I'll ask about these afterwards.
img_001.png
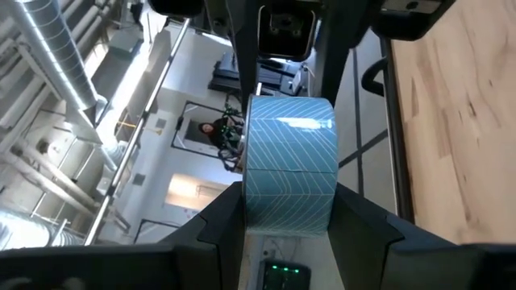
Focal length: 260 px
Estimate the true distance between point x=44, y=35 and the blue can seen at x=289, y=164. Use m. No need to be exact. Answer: 2.3 metres
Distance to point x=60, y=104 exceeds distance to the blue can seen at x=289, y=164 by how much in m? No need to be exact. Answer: 2.6 metres
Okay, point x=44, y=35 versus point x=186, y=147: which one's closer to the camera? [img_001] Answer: Point x=44, y=35
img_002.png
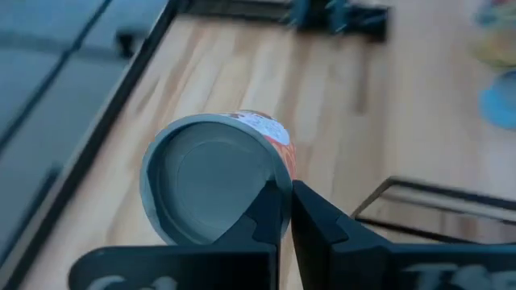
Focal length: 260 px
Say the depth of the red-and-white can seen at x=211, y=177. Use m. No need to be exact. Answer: 0.1 metres
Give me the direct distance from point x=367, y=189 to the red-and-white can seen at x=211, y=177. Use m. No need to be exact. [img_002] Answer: 0.4 metres
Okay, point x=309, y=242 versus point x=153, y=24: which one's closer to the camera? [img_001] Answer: Point x=309, y=242
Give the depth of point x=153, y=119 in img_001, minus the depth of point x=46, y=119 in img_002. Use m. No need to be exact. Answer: 2.6 metres
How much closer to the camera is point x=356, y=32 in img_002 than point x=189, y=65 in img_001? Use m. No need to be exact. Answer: 4.0 metres
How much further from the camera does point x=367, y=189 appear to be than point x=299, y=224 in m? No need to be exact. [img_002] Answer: 0.4 metres
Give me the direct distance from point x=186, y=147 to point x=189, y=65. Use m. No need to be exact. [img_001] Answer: 1.5 metres
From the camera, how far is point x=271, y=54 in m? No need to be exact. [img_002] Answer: 0.6 metres
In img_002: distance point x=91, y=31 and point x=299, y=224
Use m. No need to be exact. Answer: 2.5 metres
